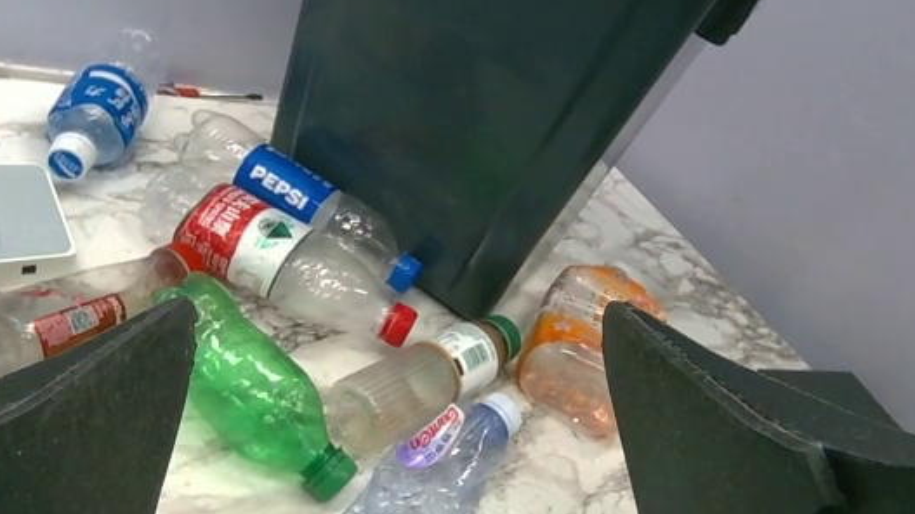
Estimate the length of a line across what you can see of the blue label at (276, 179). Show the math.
Real size ≈ 7.3 cm
Opposite edges: (245, 161), (320, 206)
Size in the image = sqrt((320 - 245)^2 + (206 - 161)^2) = 87 px
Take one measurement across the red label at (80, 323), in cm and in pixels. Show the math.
Real size ≈ 4.9 cm
Opposite edges: (41, 338), (124, 307)
Size in the image = sqrt((124 - 41)^2 + (338 - 307)^2) = 89 px
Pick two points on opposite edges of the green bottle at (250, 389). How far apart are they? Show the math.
Real size ≈ 5.8 cm
Opposite edges: (212, 427), (286, 356)
Size in the image = sqrt((286 - 212)^2 + (427 - 356)^2) = 103 px
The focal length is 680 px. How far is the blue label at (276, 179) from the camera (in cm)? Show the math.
Depth = focal length * real size / size in the image = 680 * 7.3 / 87 = 57.1 cm
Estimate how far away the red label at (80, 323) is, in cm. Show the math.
Depth = focal length * real size / size in the image = 680 * 4.9 / 89 = 37.4 cm
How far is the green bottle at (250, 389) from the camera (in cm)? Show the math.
Depth = focal length * real size / size in the image = 680 * 5.8 / 103 = 38.3 cm
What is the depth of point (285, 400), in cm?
39.9
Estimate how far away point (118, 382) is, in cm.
11.1
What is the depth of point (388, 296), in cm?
51.7
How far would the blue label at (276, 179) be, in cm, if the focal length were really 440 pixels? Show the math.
Depth = focal length * real size / size in the image = 440 * 7.3 / 87 = 36.9 cm
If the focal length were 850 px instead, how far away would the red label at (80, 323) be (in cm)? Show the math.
Depth = focal length * real size / size in the image = 850 * 4.9 / 89 = 46.8 cm
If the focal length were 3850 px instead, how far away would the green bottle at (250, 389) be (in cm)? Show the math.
Depth = focal length * real size / size in the image = 3850 * 5.8 / 103 = 216.8 cm
